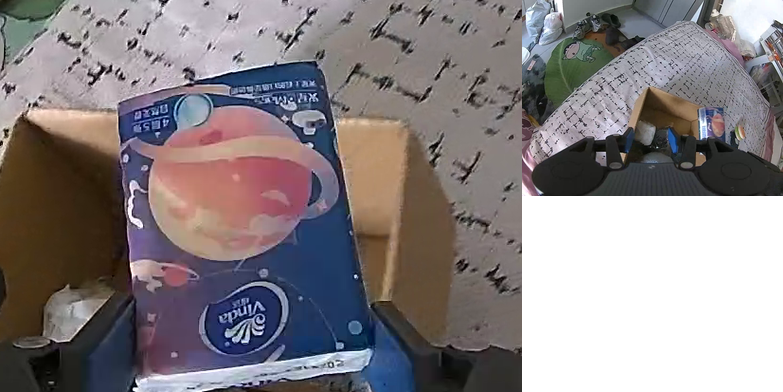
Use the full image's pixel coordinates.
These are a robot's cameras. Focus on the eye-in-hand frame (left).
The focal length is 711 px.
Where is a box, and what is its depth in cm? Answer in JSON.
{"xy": [421, 217], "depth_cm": 21.5}
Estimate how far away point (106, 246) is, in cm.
31.9
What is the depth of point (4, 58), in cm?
112.3
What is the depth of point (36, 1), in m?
1.17
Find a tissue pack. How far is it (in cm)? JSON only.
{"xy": [247, 229], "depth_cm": 13.9}
